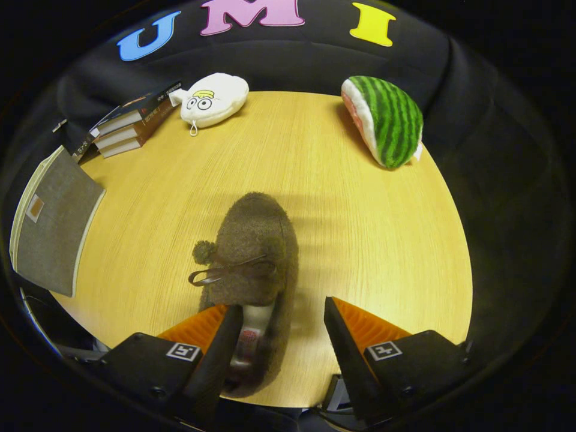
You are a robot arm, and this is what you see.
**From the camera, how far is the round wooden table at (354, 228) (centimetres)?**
24.7 centimetres

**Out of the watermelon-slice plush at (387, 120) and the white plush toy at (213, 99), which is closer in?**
the watermelon-slice plush

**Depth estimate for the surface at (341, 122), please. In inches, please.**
15.7 inches

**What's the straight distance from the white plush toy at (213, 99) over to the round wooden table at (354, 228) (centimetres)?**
39.4 centimetres

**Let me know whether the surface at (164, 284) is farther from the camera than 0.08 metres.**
yes

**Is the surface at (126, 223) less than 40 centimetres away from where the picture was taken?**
yes

